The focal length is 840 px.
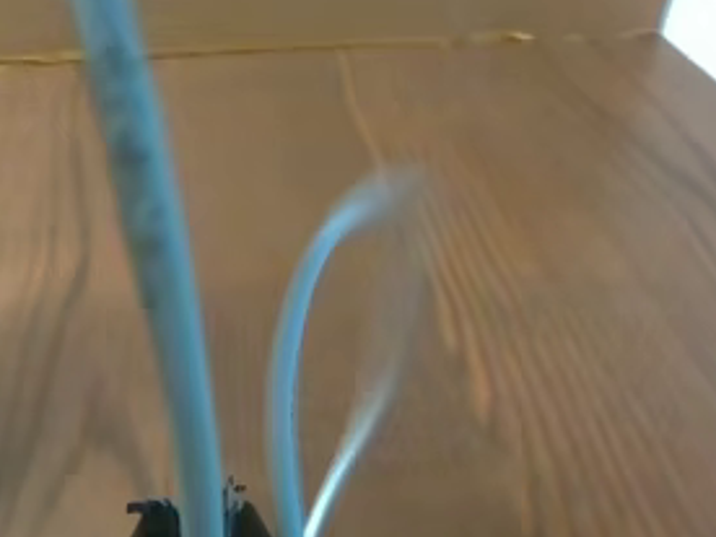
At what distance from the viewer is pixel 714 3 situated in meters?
0.875

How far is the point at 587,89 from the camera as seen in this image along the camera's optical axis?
0.849 meters

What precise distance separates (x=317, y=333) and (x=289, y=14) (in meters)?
0.437

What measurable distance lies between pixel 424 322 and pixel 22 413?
0.261 meters

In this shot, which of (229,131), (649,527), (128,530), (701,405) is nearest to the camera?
(128,530)

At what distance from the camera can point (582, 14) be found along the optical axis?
36.38 inches

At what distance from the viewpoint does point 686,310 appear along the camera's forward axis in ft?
1.967

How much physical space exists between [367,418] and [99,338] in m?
0.177

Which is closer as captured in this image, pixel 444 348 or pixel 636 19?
pixel 444 348

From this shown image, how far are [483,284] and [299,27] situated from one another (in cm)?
40.0

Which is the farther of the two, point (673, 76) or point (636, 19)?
point (636, 19)

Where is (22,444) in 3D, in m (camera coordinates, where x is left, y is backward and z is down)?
(0.189, -0.450, 0.101)

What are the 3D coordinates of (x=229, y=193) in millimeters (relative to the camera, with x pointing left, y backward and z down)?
(104, -668, -60)

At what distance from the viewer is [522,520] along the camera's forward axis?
1.485ft

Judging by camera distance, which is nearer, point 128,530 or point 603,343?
point 128,530

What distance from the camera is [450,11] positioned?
0.896m

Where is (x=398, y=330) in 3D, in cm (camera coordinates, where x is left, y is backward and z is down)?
(-2.3, -55.7, 4.0)

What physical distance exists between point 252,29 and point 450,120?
233mm

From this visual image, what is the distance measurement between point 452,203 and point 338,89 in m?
0.207

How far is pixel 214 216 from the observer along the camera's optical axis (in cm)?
64.0

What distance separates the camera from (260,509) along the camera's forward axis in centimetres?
43.8

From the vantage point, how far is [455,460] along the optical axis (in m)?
0.478

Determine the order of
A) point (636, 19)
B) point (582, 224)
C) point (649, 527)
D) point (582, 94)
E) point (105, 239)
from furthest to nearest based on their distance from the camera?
point (636, 19) > point (582, 94) > point (582, 224) > point (105, 239) > point (649, 527)
